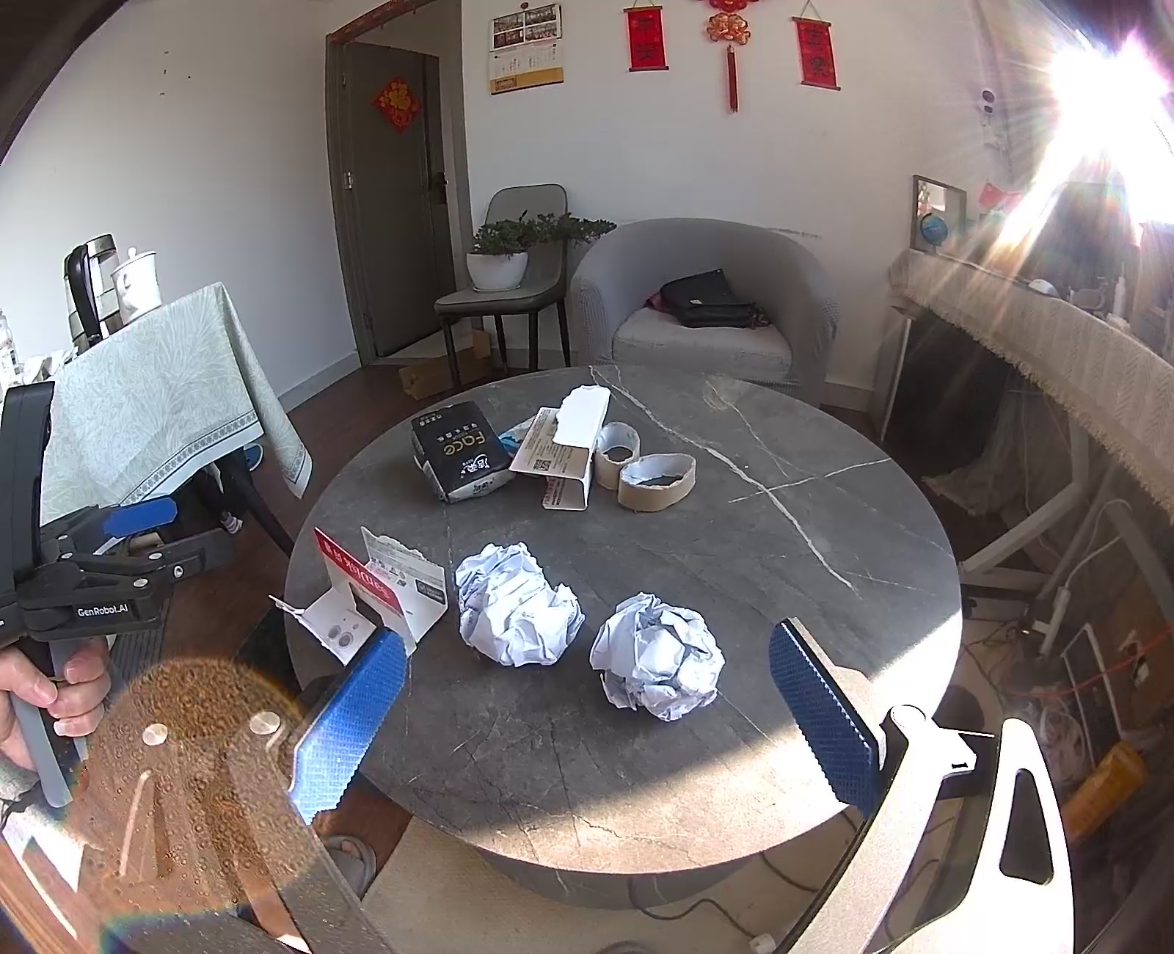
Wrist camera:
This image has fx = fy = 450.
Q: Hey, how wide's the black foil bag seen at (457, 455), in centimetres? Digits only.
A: 5.8
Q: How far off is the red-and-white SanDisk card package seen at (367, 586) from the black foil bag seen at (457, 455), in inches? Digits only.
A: 4.9
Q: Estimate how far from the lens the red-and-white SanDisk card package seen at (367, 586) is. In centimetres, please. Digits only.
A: 20.4
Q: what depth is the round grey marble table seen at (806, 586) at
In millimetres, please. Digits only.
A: 230
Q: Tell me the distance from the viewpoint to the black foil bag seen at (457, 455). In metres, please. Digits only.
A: 0.303
